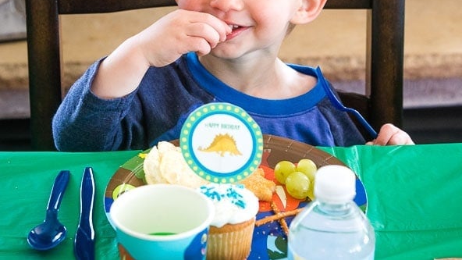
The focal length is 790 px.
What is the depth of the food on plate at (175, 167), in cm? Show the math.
Opposite edges: (145, 181), (207, 181)
Real size: about 6.4 cm
Apparent size = 207 - 145 = 62 px
Distance = focal length * real size / apparent size = 790 * 6.4 / 62 = 81.5 cm
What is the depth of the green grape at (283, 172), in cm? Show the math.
Opposite edges: (292, 162), (277, 181)
Real size: about 2.6 cm
Apparent size = sqrt((292 - 277)^2 + (181 - 162)^2) = 24 px
Distance = focal length * real size / apparent size = 790 * 2.6 / 24 = 85.6 cm
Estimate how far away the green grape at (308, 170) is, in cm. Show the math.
Opposite edges: (296, 164), (314, 178)
Real size: about 2.4 cm
Apparent size = sqrt((314 - 296)^2 + (178 - 164)^2) = 23 px
Distance = focal length * real size / apparent size = 790 * 2.4 / 23 = 82.4 cm
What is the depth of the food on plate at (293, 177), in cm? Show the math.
Opposite edges: (274, 169), (317, 169)
Real size: about 4.7 cm
Apparent size = 317 - 274 = 43 px
Distance = focal length * real size / apparent size = 790 * 4.7 / 43 = 86.3 cm
